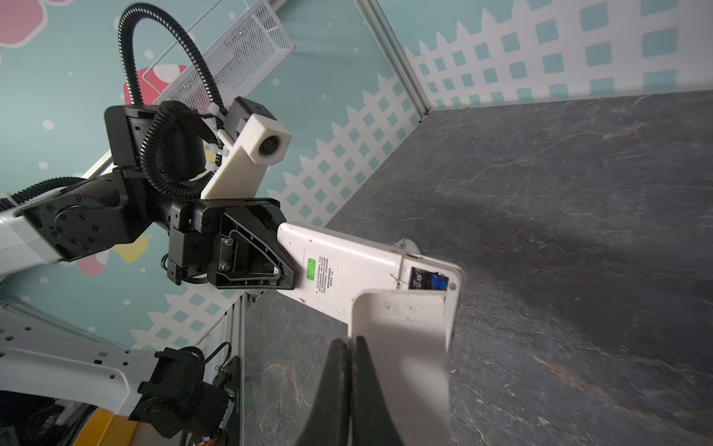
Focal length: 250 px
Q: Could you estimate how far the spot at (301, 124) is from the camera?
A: It's 65.1cm away.
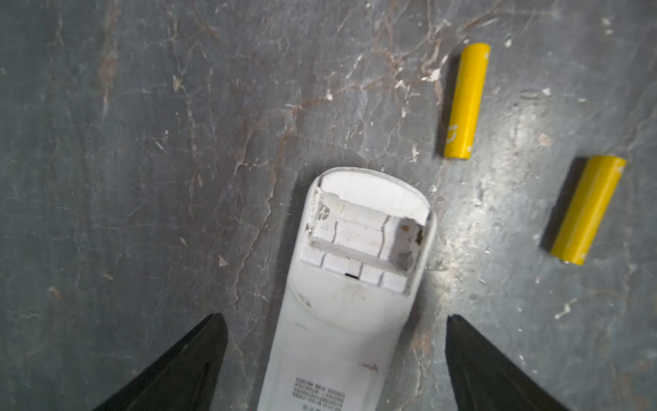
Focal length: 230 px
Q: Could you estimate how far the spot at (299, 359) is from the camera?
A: It's 11.0cm away.
